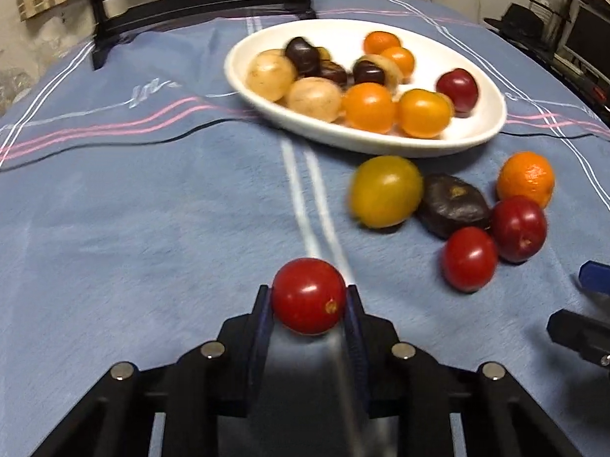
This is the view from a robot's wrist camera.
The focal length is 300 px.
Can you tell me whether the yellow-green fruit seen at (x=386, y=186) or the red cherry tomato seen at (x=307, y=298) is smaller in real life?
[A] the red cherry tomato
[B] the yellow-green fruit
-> A
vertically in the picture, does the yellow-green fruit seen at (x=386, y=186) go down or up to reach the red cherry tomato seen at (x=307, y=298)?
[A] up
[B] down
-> B
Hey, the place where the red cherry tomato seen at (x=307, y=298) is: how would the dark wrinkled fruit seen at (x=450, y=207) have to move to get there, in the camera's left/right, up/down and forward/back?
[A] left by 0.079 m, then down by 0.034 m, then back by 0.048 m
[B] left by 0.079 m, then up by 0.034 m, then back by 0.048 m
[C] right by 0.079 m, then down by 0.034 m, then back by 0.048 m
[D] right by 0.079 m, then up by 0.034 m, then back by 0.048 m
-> A
